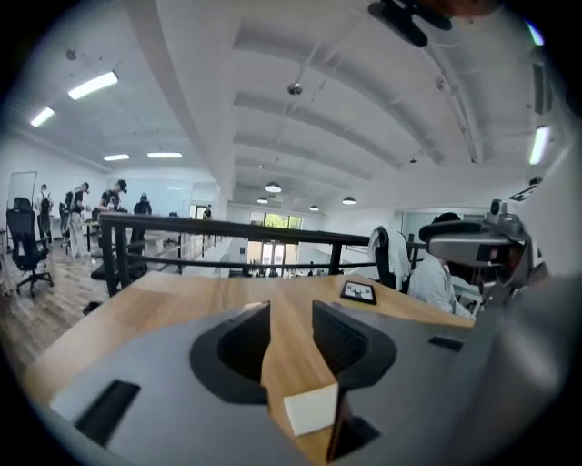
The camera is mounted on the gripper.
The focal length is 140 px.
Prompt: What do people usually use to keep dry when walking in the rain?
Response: An umbrella or a raincoat.

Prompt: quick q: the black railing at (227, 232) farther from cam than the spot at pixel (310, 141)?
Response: No

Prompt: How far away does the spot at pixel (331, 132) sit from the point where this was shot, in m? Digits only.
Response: 2.82

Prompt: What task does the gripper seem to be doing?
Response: It seems to be picking up or placing a small white block on the wooden table.

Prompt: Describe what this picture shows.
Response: A gripper with black fingers is over a wooden table holding a small white block, with a black railing behind it and people in a large white room with ceiling lights.

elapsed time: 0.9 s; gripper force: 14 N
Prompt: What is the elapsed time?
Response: The elapsed time is 0.9 s.

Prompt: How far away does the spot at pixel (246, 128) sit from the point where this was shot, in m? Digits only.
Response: 3.11

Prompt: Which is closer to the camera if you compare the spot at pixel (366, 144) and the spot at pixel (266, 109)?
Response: spot at pixel (266, 109)

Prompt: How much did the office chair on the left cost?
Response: I can't tell its price from the photo.

